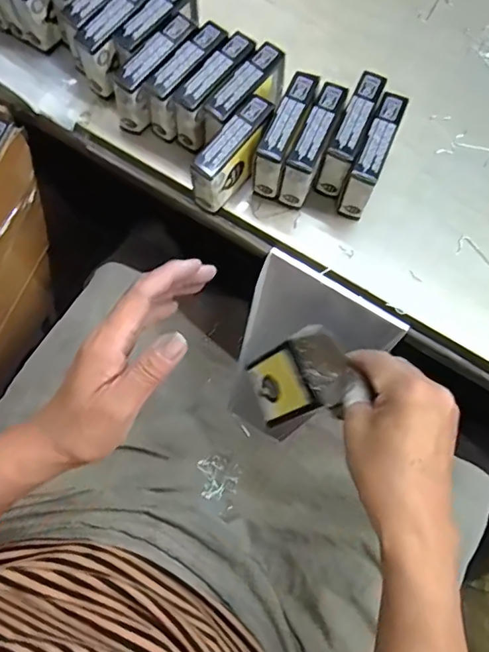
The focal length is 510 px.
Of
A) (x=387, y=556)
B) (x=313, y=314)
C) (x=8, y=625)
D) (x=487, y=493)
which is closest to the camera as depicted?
(x=8, y=625)

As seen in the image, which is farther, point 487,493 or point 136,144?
point 487,493

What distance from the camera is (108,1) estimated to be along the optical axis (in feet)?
1.208

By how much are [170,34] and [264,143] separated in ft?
0.359

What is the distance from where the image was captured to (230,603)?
0.414 m

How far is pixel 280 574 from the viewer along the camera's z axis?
46.6 cm

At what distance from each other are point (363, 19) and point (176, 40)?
0.571 ft

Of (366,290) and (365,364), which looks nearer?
(365,364)

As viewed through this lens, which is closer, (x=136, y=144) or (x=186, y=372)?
(x=136, y=144)

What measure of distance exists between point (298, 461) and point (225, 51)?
37.6 centimetres

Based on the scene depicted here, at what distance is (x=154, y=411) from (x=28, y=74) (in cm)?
31.6

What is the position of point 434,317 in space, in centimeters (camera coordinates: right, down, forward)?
(14.0, -0.7, 37.7)

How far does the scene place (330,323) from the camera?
41.8 centimetres

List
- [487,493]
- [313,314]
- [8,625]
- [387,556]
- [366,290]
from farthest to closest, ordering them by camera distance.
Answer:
[487,493] > [313,314] > [366,290] > [387,556] > [8,625]

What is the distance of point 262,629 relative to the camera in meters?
0.414

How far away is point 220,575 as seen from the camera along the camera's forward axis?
425mm

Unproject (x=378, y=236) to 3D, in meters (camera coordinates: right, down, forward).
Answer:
(0.103, -0.069, 0.389)

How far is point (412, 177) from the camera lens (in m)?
0.402

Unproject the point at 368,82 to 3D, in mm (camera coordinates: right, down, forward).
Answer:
(87, -171, 357)

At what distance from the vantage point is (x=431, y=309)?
0.378 m

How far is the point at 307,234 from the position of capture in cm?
38.7

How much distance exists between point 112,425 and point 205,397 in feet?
0.787

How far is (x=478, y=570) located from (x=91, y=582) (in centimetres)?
50.2
